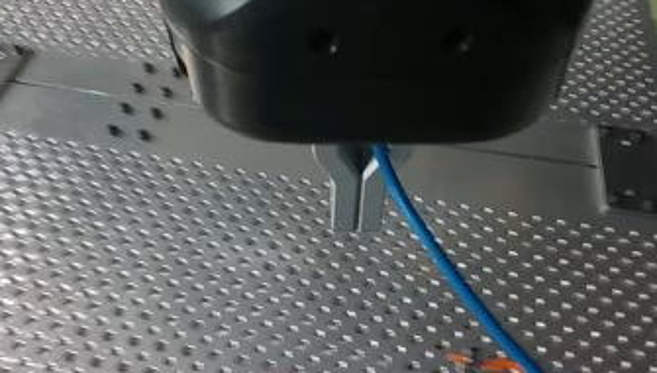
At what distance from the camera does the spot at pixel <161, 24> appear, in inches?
25.9
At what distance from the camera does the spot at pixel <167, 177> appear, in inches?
20.7
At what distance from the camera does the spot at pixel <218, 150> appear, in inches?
21.5
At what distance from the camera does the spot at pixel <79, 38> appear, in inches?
25.2
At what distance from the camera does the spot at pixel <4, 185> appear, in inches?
20.2
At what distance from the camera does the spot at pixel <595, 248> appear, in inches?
19.5
